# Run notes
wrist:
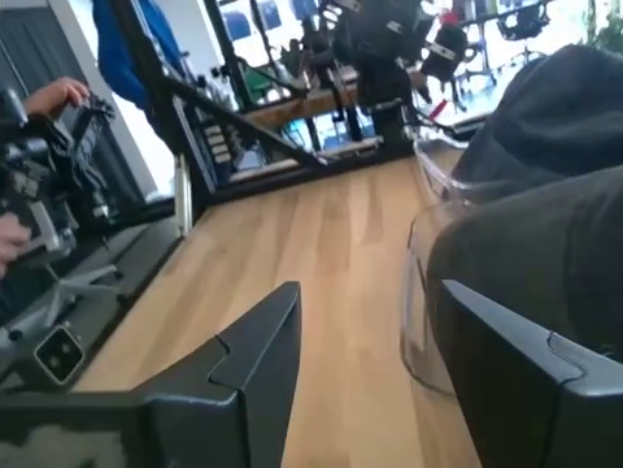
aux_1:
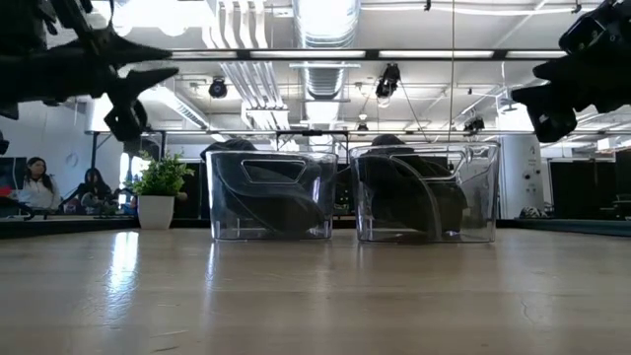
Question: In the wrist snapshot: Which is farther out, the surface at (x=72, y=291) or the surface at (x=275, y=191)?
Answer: surface at (x=72, y=291)

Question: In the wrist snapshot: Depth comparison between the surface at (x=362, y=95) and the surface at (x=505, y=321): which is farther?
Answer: surface at (x=362, y=95)

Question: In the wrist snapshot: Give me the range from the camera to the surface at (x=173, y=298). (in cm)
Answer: 52.5

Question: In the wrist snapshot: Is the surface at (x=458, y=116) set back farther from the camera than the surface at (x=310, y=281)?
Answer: yes

